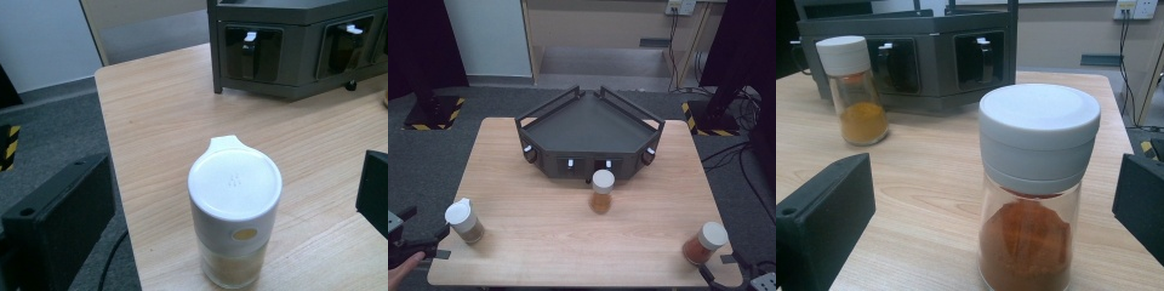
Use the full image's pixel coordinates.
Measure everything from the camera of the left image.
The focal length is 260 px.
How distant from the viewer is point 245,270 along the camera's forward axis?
0.246m

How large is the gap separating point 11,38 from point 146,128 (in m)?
1.787

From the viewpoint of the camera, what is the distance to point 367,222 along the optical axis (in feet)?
1.070

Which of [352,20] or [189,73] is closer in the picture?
[352,20]

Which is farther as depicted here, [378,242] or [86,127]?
[86,127]

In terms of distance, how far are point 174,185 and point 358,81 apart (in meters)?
0.457

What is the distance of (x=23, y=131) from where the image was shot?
1880 mm

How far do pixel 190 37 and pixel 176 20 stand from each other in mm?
179

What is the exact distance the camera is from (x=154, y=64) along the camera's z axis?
688 mm

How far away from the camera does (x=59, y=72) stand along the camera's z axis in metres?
1.993

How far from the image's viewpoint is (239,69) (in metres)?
0.504

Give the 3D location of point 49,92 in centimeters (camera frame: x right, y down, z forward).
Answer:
(-110.7, -40.4, 207.0)

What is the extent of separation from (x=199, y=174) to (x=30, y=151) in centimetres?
182.7

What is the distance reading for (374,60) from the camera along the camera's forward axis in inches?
19.85

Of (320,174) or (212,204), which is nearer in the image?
(212,204)

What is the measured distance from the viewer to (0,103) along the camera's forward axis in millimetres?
1961

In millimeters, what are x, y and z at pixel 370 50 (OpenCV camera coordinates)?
(338, -183, 485)
